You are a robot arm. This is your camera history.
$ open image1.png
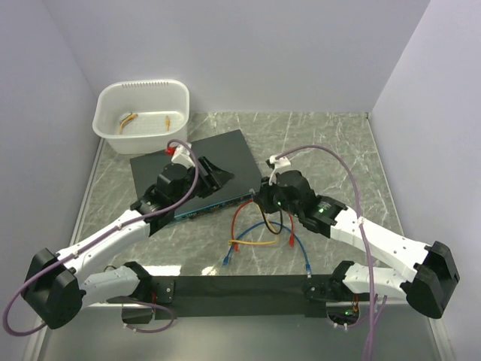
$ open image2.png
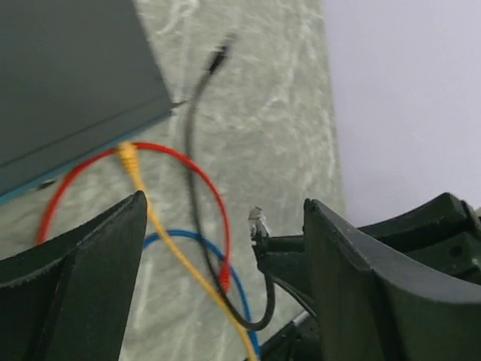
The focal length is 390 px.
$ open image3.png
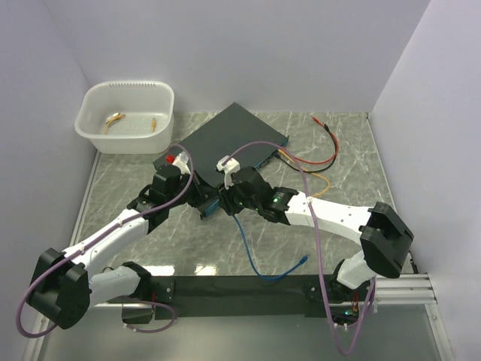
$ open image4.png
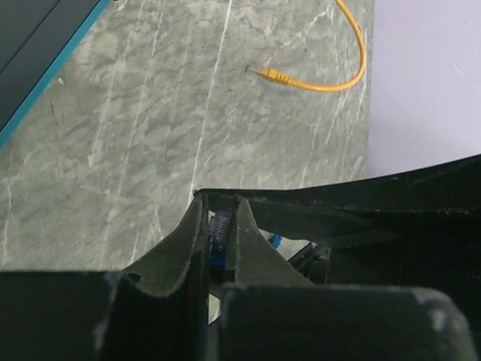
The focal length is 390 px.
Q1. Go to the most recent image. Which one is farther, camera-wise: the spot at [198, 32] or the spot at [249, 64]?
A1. the spot at [249, 64]

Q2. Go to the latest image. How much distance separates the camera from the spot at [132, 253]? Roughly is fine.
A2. 315 mm

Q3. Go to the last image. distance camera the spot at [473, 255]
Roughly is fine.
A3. 133 mm

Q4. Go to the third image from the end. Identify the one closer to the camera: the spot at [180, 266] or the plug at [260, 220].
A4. the plug at [260, 220]

